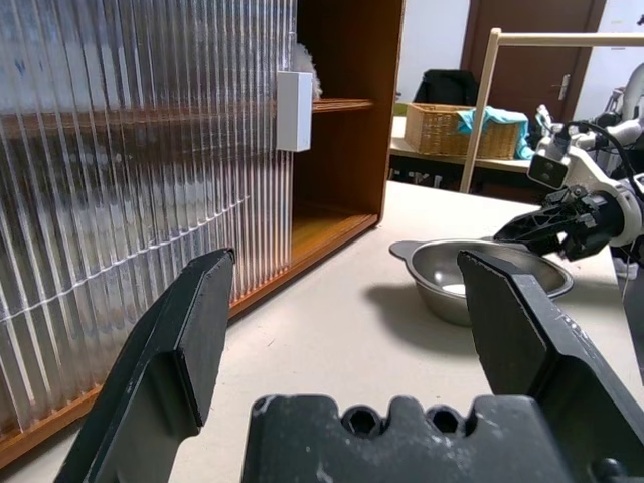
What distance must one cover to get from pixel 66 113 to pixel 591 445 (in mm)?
223

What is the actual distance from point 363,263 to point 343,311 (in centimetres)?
11.0

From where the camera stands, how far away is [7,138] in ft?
0.542

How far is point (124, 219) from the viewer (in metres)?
0.220

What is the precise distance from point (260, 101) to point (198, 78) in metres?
0.059

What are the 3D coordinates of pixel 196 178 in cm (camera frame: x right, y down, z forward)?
(-8.2, -4.2, 25.8)

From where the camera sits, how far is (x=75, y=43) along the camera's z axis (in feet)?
0.591

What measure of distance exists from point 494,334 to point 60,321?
0.690 ft

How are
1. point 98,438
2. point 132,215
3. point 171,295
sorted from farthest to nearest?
1. point 132,215
2. point 171,295
3. point 98,438

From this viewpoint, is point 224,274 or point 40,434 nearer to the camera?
point 224,274

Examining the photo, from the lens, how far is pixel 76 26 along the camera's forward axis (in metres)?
0.180

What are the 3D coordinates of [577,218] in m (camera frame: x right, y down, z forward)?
(0.246, -0.023, 0.380)

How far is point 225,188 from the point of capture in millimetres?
283

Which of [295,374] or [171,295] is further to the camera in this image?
[295,374]

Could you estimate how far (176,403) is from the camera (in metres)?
0.073

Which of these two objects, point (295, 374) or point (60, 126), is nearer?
point (60, 126)

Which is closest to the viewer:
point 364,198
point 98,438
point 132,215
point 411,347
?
point 98,438

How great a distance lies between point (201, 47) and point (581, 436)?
0.257m

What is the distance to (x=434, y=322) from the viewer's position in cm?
34.0

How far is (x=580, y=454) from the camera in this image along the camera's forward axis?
68 mm

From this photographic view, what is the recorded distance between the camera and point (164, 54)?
0.716ft

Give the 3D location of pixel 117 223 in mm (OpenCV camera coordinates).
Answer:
(-113, -10, 217)

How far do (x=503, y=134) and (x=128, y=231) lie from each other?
1.173 m
